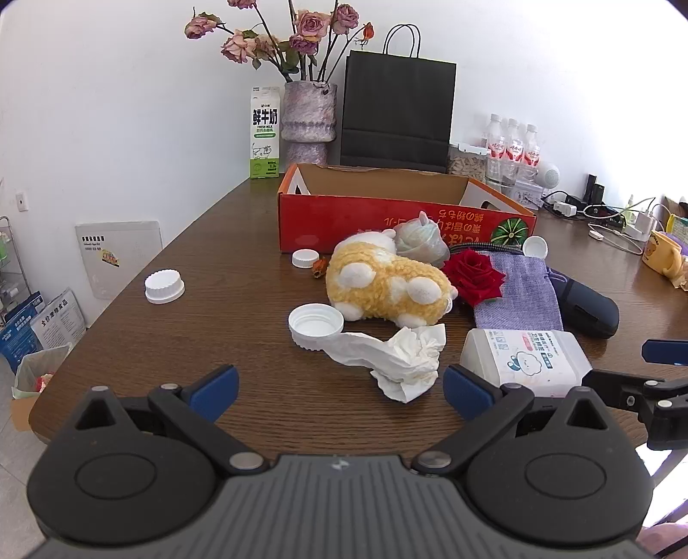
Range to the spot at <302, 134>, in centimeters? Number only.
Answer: 66.4
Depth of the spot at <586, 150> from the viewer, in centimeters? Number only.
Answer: 73.3
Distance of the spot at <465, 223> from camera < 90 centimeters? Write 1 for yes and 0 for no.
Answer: 1
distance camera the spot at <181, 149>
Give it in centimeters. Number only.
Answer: 78.3
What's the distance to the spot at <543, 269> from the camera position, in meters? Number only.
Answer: 0.289
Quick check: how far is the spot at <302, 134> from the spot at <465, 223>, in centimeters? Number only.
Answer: 47.3
